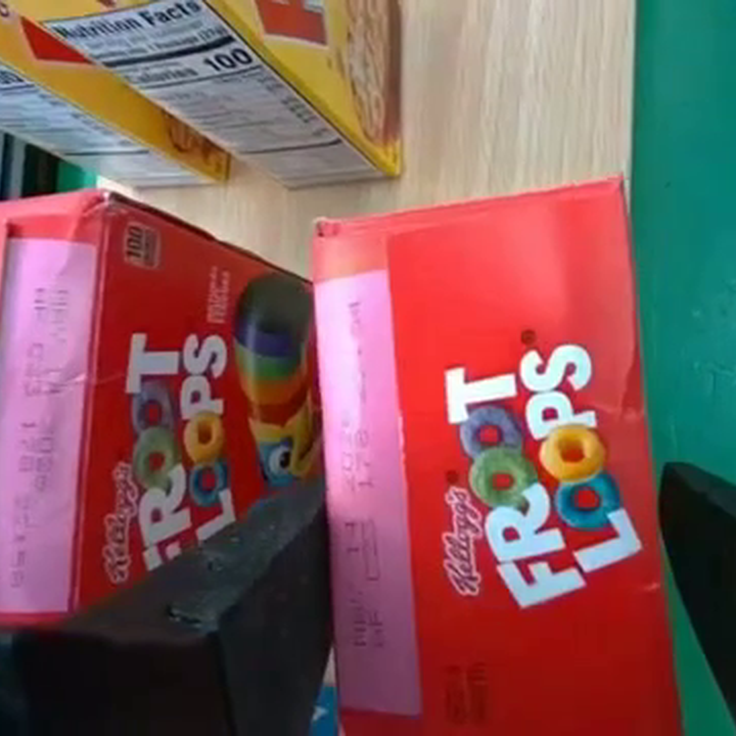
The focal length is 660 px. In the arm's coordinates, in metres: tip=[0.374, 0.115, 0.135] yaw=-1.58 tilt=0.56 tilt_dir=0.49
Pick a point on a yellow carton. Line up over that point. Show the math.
Yellow carton: pixel (15, 74)
Going straight down, the gripper lands at: (510, 490)
Error right in the picture ≈ -0.119 m
Error up in the picture ≈ 0.098 m
Picture right, in the arm's axes = (cos(yaw), sin(yaw)) = (cos(-1.58), sin(-1.58)) = (-0.009, -1.000)
Picture up, in the arm's axes = (-sin(yaw), cos(yaw)) = (1.000, -0.009)
Move = error right · picture right + error up · picture up = -0.119 · (-0.009, -1.000) + 0.098 · (1.000, -0.009) = (0.099, 0.118) m
New position = tip + move = (0.374, 0.115) + (0.099, 0.118) = (0.473, 0.233) m
Distance to move = √(0.099² + 0.118²) = 0.154 m
Already lined up (within 0.02 m)? 0.154 ≥ 0.02, so no
